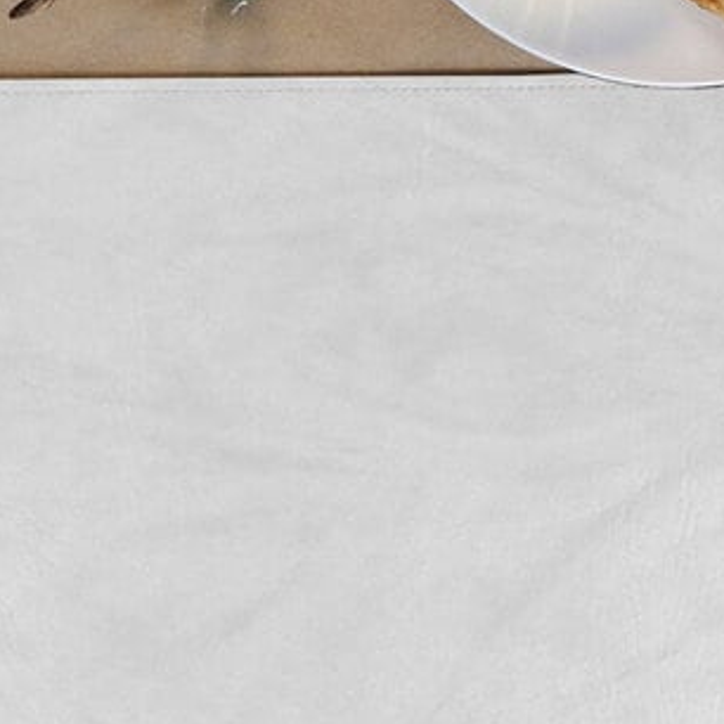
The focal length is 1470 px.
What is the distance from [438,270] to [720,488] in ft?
0.58

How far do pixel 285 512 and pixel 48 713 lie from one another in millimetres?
158

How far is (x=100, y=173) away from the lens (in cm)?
74

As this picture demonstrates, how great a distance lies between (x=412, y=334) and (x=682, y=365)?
0.45 ft

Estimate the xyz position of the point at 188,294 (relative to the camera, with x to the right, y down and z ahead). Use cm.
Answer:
(-9, -3, 75)

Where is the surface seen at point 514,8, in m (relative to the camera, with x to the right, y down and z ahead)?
(0.07, -0.16, 0.64)

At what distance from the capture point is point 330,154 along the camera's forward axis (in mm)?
734

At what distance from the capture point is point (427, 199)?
2.40ft

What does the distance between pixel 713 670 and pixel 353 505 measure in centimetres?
20

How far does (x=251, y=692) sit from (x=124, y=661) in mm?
67

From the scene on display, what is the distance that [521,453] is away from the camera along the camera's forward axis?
0.74 m

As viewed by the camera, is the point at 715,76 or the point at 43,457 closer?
the point at 715,76

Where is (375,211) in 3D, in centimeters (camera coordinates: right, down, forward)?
(1, -8, 73)

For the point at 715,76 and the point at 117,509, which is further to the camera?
the point at 117,509

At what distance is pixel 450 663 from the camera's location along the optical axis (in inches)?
29.5

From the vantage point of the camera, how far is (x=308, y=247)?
74 cm

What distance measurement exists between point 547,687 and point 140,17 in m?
0.39

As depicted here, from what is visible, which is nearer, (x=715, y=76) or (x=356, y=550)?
(x=715, y=76)

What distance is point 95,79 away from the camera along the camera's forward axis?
0.74m

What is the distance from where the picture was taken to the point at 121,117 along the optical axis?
739 millimetres

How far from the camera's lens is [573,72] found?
70 centimetres
